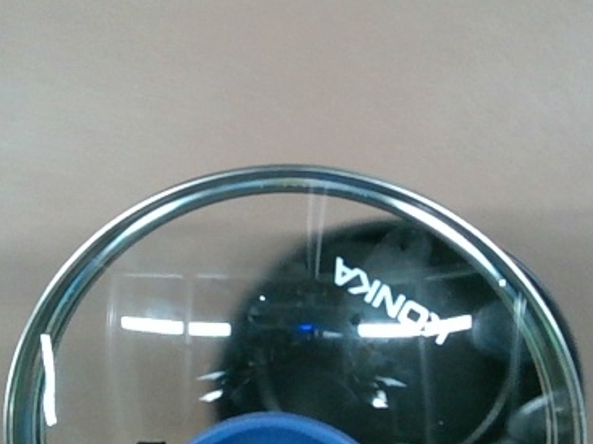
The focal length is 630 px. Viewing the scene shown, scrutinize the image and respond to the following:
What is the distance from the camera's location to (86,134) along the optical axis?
366 millimetres

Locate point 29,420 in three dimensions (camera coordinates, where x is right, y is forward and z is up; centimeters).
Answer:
(-8.2, 19.0, -6.1)

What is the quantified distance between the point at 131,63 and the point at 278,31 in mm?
85

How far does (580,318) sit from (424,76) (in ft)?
0.54

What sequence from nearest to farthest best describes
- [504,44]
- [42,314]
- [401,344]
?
[42,314] < [401,344] < [504,44]

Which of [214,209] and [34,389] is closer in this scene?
[34,389]

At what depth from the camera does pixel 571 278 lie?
34.9 cm

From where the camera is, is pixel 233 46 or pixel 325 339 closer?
pixel 325 339

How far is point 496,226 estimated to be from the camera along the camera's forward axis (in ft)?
1.15

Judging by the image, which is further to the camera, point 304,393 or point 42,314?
point 304,393

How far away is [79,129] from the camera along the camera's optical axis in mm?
366

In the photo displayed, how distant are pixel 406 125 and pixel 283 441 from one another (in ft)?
0.81

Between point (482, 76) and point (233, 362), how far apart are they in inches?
8.61

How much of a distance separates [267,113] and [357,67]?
2.23 inches

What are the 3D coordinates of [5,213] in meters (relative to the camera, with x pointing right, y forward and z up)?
(-0.171, 0.373, 0.004)

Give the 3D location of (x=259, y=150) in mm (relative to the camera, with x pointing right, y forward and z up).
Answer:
(-21, 359, 40)

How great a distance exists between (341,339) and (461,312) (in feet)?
0.14

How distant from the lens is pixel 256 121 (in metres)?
0.36

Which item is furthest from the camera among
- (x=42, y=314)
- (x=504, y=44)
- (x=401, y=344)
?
(x=504, y=44)

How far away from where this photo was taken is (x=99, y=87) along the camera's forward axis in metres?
0.36

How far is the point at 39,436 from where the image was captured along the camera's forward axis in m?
0.19

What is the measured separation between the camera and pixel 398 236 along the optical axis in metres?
0.20

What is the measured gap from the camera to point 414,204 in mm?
185
